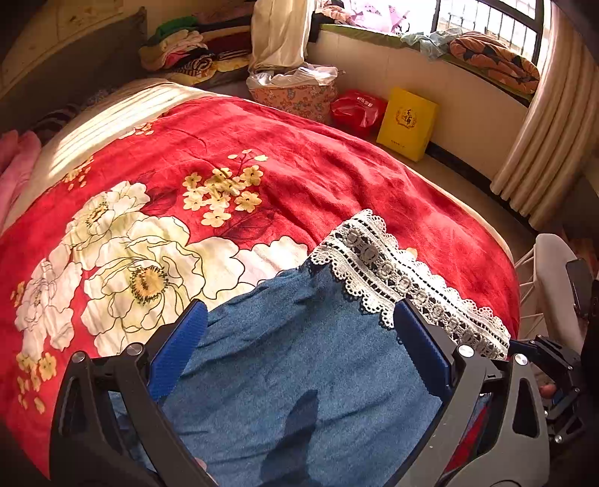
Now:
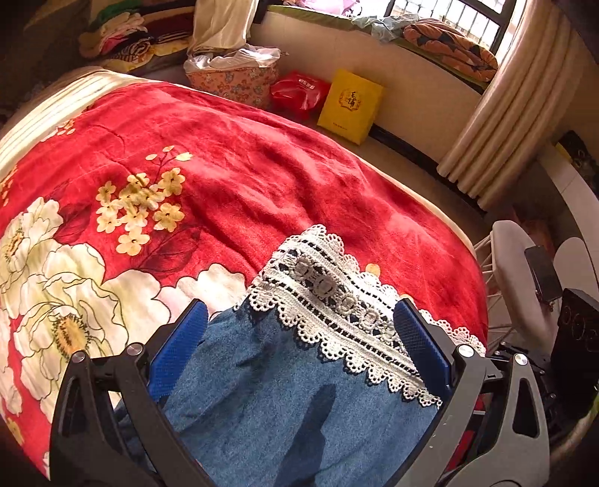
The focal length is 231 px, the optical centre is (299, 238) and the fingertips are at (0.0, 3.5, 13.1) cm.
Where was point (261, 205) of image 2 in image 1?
[323, 196]
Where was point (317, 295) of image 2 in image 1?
[363, 260]
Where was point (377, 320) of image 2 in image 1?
[409, 286]
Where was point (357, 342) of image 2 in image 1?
[392, 302]
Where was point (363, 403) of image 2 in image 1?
[392, 357]
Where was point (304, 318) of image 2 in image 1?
[351, 276]
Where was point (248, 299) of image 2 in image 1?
[309, 258]
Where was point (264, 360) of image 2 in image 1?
[316, 303]
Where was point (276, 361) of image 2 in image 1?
[325, 306]
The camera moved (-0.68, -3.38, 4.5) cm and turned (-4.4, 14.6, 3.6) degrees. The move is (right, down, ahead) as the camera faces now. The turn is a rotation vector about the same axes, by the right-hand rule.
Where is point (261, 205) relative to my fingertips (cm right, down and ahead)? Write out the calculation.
Same point in image 1: (323, 196)
Lens distortion: small
With the camera's turn undone = (323, 196) rotated by (4.4, -14.6, -3.6) degrees = (260, 177)
Parallax in y = 177 - 205 = -28 px
Pixels from centre = 177 - 238 = -61 px
Depth = (focal length * move down - pixels from centre * move ahead) / parallax = (231 * (-3.38) - (-61) * 4.5) / (-28) = (-780.78 - (-274.5)) / (-28) = -506.28 / (-28) = 18.1 cm
Right of the camera = (x - centre x) * depth / focal length = (261 - 299) * 18.1 / 231 = -3.0 cm
Down from the camera = (y - centre y) * depth / focal length = (205 - 238) * 18.1 / 231 = -2.6 cm
From the fingertips = (right, down, depth) - fingertips = (-3.0, -2.6, 18.1) - (0.0, 3.5, 13.1) = (-3.0, -6.1, 5.0) cm
Would closing now pinch that exact spot? no
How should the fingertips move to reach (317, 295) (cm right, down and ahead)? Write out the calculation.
Same point in image 1: (363, 260)
Lens distortion: small
With the camera's turn undone = (363, 260) rotated by (4.4, -14.6, -3.6) degrees = (303, 240)
Parallax in y = 240 - 295 = -55 px
Pixels from centre = 240 - 238 = 2 px
Depth = (focal length * move down - pixels from centre * move ahead) / parallax = (231 * (-3.38) - 2 * 4.5) / (-55) = (-780.78 - 9) / (-55) = -789.78 / (-55) = 14.4 cm
Right of the camera = (x - centre x) * depth / focal length = (317 - 299) * 14.4 / 231 = 1.1 cm
Down from the camera = (y - centre y) * depth / focal length = (295 - 238) * 14.4 / 231 = 3.6 cm
From the fingertips = (right, down, depth) - fingertips = (1.1, 3.6, 14.4) - (0.0, 3.5, 13.1) = (1.1, 0.1, 1.3) cm
Would closing now pinch that exact spot? maybe
